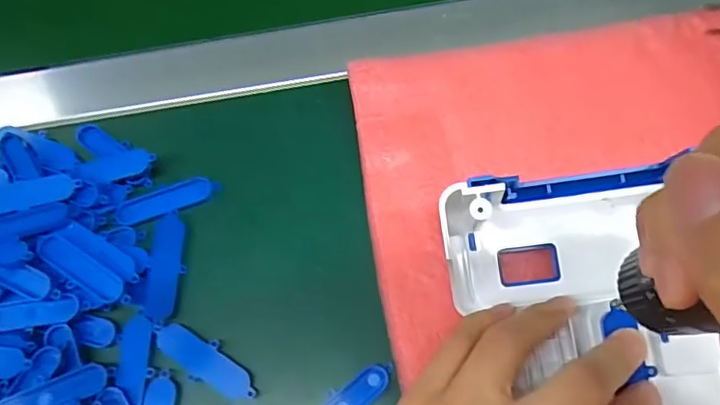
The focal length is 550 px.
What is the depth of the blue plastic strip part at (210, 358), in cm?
27.0
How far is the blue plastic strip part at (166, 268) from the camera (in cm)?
28.4
